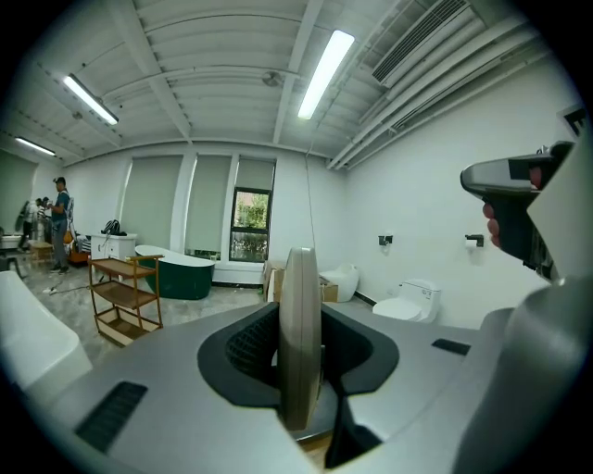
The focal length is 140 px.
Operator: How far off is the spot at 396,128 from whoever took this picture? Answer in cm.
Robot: 155.2 cm or so.
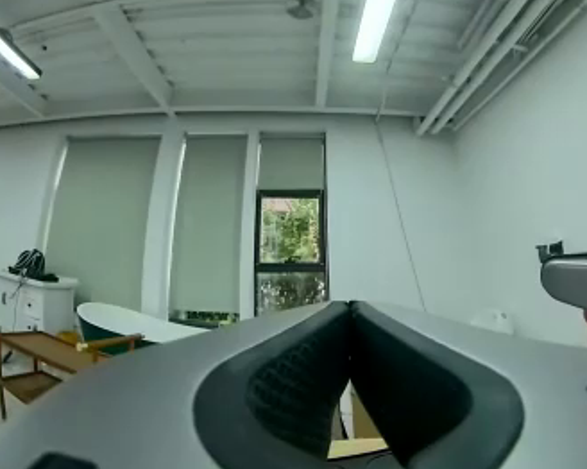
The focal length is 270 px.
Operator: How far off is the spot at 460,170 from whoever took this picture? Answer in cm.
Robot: 300.7 cm or so.
